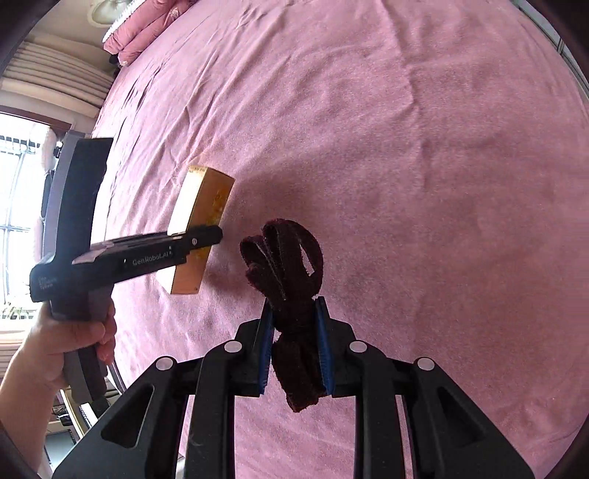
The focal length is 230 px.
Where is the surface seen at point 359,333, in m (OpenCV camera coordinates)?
(0.051, 0.065, 0.159)

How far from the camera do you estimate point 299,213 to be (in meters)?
0.192

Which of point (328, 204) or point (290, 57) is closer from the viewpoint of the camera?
point (328, 204)

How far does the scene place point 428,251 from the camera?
0.143m

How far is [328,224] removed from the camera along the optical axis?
0.589ft

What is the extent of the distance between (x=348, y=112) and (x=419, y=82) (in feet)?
0.267

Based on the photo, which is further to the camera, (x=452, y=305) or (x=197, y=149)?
(x=197, y=149)

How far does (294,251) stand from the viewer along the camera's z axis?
0.373ft

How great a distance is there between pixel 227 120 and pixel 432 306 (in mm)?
296

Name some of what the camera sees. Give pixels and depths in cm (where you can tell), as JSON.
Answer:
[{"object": "window", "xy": [18, 220]}, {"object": "bedspread", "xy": [423, 147], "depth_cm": 14.6}, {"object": "dark maroon knotted fabric strip", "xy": [287, 258], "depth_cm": 11.2}]

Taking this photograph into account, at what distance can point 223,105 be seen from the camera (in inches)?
9.96

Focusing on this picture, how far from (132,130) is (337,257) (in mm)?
584

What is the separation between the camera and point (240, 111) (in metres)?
0.234

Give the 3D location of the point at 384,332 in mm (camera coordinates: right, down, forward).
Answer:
(68, 63, 151)

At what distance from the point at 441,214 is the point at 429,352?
0.103 metres

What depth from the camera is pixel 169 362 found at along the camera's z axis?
63 millimetres

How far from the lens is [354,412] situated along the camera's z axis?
0.496ft
